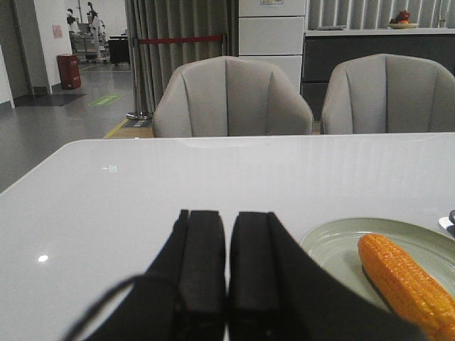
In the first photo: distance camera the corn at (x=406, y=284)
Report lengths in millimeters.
The camera is 310 millimetres from the corn at (x=406, y=284).
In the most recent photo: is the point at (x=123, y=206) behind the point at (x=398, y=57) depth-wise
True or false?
false
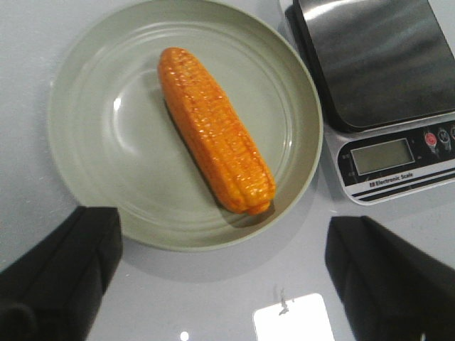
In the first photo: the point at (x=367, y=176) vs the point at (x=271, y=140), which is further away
The point at (x=271, y=140), I'd say.
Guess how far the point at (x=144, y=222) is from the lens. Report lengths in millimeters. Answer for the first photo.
Maybe 515 millimetres.
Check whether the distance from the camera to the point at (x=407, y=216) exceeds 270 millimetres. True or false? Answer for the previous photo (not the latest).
true
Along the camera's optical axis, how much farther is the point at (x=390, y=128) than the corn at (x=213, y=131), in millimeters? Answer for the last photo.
Around 57 millimetres, I think.
